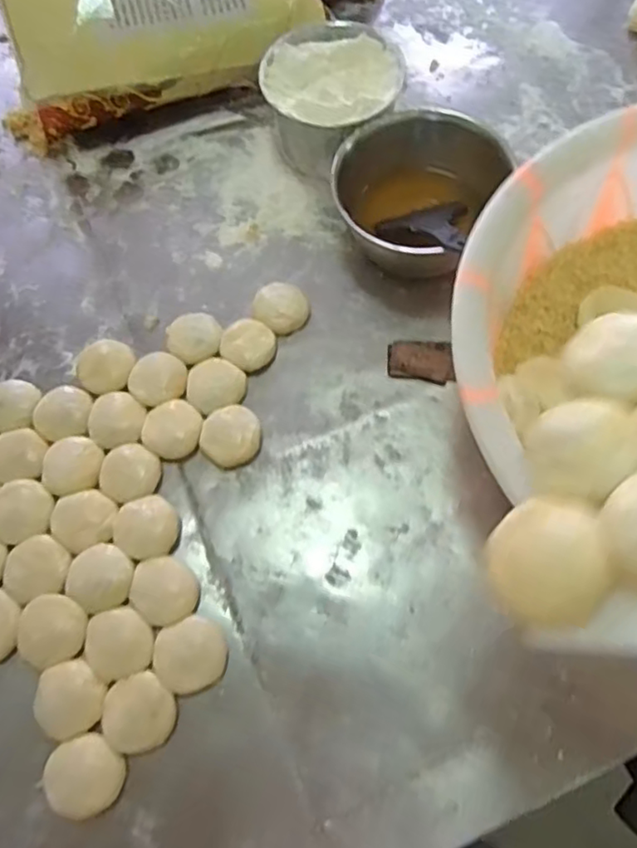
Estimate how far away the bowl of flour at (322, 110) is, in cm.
68.6
